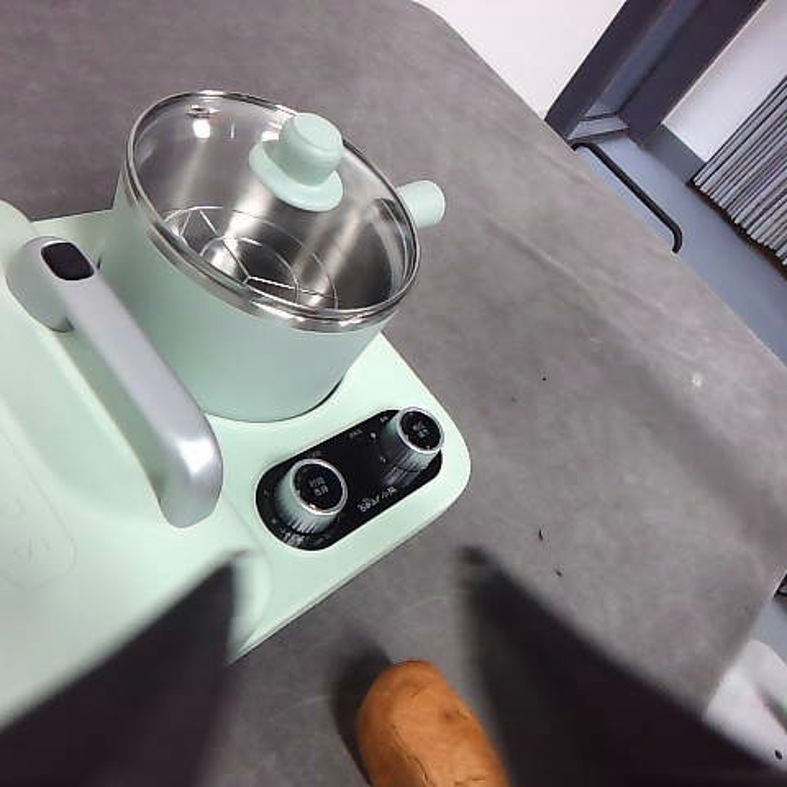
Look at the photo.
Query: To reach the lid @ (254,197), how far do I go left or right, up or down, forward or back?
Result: left: 5 centimetres / up: 3 centimetres / forward: 29 centimetres
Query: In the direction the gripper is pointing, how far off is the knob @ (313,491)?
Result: 22 centimetres
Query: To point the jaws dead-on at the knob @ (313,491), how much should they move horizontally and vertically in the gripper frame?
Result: left: 2 centimetres / down: 10 centimetres
